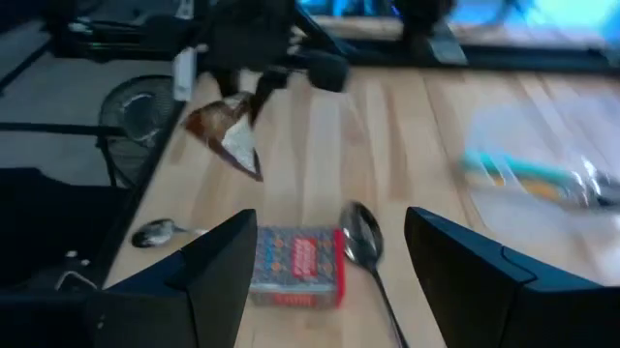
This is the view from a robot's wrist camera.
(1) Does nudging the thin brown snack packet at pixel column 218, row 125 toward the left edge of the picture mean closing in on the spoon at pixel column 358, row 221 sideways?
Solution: No
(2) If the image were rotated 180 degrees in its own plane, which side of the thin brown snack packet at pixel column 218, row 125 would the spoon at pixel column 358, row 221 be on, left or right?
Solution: Left
